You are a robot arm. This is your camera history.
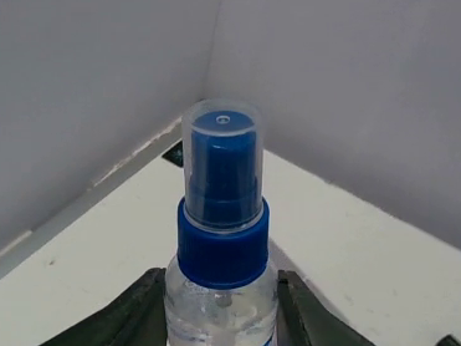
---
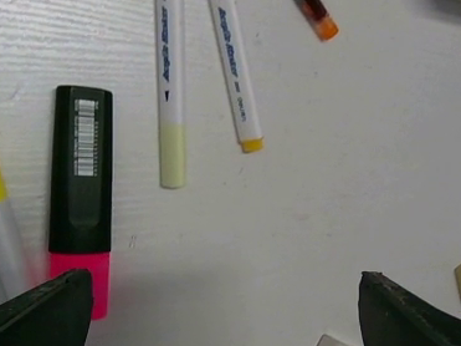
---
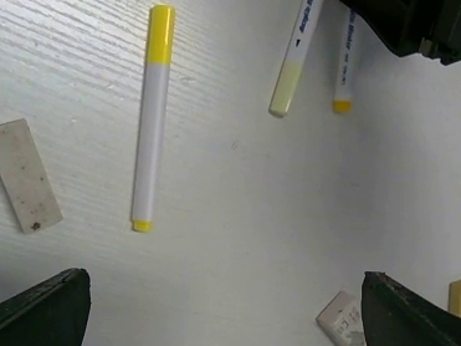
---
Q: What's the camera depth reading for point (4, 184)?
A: 23.8 centimetres
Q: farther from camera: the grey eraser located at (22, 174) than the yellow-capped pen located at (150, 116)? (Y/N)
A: N
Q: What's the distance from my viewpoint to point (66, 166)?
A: 26.0 centimetres
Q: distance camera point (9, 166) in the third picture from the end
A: 45.3 centimetres
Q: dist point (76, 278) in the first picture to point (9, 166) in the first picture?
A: 12.2 centimetres
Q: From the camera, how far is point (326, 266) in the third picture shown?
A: 35.1 centimetres
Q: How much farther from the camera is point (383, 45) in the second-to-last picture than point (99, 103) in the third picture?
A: 4.1 centimetres
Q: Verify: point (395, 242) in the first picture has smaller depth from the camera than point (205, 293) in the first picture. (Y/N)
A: N
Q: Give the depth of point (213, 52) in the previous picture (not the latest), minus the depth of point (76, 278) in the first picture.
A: -21.8 centimetres
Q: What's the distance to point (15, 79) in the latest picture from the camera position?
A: 24.5 centimetres
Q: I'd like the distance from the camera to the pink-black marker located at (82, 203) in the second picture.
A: 21.4 centimetres
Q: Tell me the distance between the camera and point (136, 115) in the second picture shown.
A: 23.7 centimetres
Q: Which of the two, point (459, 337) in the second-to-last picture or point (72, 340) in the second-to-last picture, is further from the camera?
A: Point (72, 340) in the second-to-last picture
